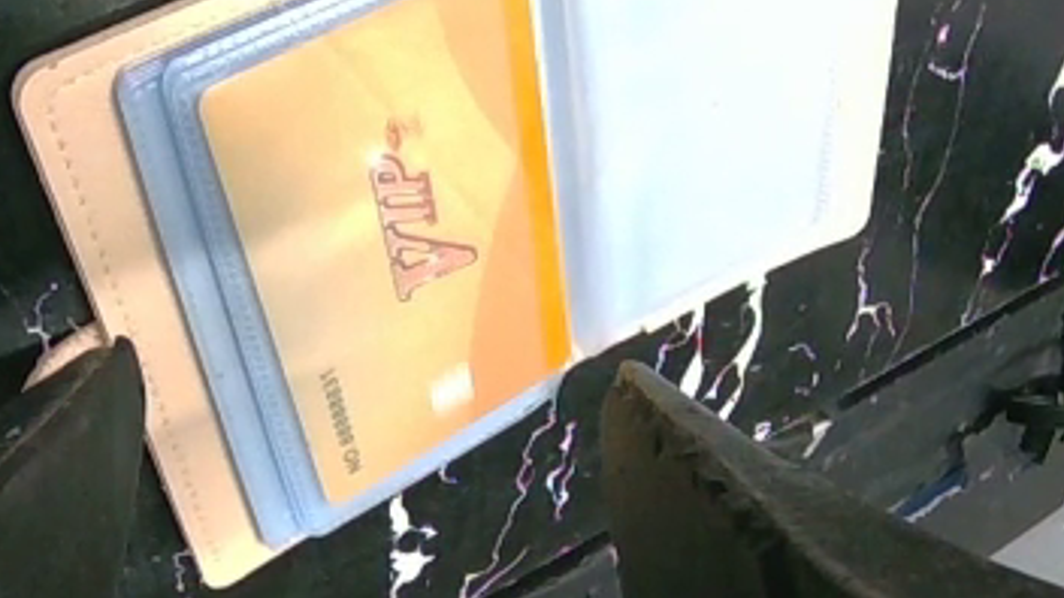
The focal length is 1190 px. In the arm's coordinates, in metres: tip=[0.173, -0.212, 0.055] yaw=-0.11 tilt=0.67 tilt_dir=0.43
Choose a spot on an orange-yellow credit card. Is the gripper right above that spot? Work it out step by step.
Orange-yellow credit card: pixel (379, 149)
Spot straight below the gripper: (240, 257)
Error right in the image ≈ 0.024 m
Error up in the image ≈ 0.012 m
Image right, in the arm's axes = (cos(yaw), sin(yaw)) = (cos(-0.11), sin(-0.11)) = (0.994, -0.110)
Image up, in the arm's axes = (-sin(yaw), cos(yaw)) = (0.110, 0.994)
Move = error right × image right + error up × image up = 0.024 × (0.994, -0.110) + 0.012 × (0.110, 0.994) = (0.025, 0.009) m
New position = tip + move = (0.173, -0.212) + (0.025, 0.009) = (0.198, -0.203) m
Length of the move = √(0.025² + 0.009²) = 0.027 m
Lined up (within 0.02 m)? 0.027 ≥ 0.02, so no
